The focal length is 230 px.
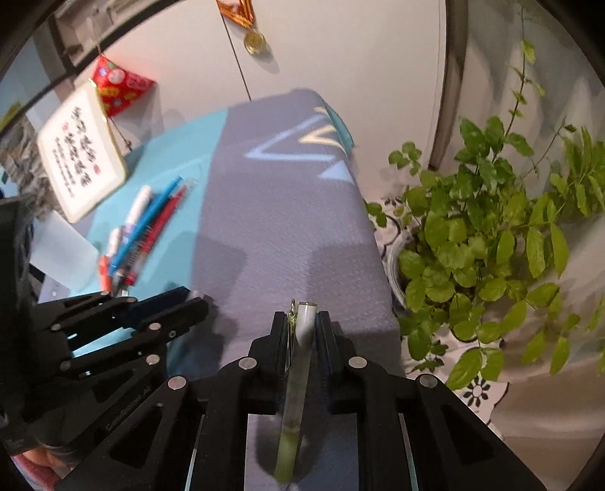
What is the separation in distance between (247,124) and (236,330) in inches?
11.87

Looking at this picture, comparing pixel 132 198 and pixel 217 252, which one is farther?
pixel 132 198

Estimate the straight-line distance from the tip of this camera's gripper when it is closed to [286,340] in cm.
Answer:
3.2

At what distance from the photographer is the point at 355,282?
15.7 centimetres

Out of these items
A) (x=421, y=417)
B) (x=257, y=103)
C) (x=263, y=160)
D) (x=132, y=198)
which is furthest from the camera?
(x=257, y=103)

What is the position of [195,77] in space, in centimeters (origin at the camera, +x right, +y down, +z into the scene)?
(-26.9, -46.3, 42.0)

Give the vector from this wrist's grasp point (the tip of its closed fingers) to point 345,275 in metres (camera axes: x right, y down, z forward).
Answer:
(0.031, -0.024, 0.032)

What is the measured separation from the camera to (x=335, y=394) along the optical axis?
0.068m

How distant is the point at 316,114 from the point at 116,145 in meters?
0.345

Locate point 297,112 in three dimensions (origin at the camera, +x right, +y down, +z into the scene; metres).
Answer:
(-0.004, -0.216, 0.298)

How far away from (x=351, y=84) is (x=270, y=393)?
0.648 meters

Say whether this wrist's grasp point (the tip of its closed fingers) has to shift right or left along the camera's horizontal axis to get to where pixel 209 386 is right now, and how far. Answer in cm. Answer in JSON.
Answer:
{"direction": "left", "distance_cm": 3.2}

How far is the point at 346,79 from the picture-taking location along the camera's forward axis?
45.3 cm

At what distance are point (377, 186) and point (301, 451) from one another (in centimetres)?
81.6

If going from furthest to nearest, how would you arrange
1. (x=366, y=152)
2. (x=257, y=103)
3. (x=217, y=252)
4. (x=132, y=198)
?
(x=366, y=152)
(x=257, y=103)
(x=132, y=198)
(x=217, y=252)

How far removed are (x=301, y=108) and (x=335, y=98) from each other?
0.293 meters

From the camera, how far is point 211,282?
0.179 metres

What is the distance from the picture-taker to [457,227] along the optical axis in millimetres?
299

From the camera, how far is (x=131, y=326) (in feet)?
0.392

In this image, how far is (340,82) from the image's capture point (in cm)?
46.2

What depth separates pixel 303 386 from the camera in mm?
105

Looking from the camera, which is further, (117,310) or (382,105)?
(382,105)

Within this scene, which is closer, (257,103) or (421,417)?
(421,417)

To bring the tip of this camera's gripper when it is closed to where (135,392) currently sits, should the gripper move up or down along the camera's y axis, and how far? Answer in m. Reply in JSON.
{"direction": "down", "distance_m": 0.023}

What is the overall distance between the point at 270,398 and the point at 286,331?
1.55 inches

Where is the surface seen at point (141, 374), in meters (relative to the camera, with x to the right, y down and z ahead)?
(-0.072, 0.053, 0.078)

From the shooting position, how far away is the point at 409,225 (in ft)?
1.667
